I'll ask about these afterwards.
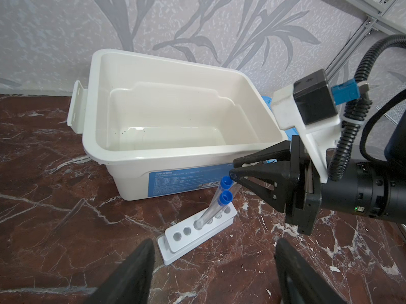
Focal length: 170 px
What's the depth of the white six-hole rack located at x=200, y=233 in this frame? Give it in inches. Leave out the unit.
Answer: 11.8
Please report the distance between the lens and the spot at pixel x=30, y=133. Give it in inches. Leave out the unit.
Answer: 14.9
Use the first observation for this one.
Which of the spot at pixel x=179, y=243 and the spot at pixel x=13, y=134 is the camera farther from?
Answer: spot at pixel x=13, y=134
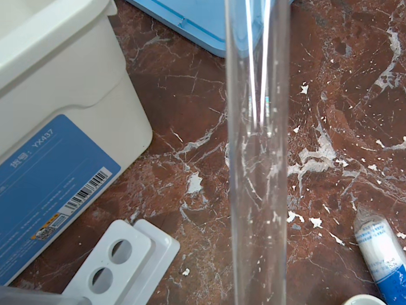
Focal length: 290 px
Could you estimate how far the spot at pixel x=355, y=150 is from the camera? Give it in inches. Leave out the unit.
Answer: 11.2
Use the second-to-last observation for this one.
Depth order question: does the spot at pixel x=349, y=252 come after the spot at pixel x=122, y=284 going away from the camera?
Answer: Yes
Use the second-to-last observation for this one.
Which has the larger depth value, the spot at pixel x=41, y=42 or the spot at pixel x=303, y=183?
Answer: spot at pixel x=41, y=42
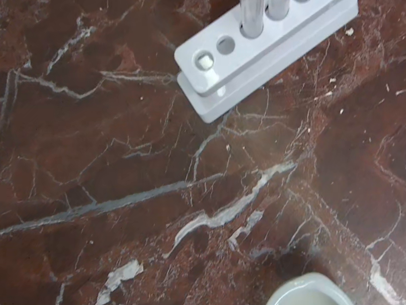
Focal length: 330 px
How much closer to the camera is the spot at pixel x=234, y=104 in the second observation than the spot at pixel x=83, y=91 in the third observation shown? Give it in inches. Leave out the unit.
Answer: 9.4
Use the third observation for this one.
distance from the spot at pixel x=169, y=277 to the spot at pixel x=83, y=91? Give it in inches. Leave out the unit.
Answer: 6.5
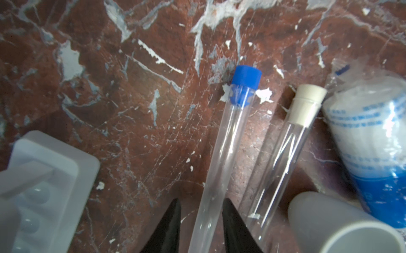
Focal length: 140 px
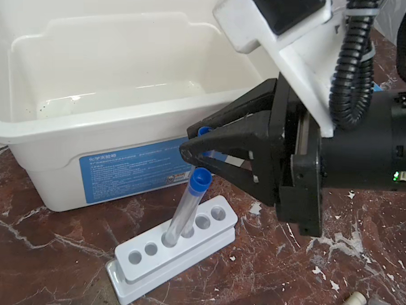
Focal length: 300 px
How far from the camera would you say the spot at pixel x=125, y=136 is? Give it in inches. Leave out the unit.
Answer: 10.8
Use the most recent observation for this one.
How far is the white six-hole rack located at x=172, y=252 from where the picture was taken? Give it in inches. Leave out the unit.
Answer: 12.3
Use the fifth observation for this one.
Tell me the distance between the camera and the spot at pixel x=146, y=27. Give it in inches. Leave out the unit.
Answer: 17.1
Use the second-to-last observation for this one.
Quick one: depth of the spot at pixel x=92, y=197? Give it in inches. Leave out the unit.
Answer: 4.0
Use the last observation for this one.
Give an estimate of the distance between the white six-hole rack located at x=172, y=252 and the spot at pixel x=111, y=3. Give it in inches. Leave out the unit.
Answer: 12.1
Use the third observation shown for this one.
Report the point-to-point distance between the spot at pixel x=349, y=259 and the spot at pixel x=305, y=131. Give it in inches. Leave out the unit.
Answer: 4.0
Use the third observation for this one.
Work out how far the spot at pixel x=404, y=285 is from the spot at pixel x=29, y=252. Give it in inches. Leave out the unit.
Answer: 12.0
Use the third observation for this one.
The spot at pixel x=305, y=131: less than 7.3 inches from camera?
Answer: No
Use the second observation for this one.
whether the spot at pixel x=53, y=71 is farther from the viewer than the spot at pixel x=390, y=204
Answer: No
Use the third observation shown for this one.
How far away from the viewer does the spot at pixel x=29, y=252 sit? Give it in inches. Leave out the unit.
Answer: 12.0
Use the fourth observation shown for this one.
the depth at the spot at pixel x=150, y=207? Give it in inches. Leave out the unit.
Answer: 4.1
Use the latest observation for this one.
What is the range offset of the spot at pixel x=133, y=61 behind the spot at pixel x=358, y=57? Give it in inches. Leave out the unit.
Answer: 12.3
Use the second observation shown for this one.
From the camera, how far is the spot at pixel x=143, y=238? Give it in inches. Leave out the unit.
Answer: 9.3
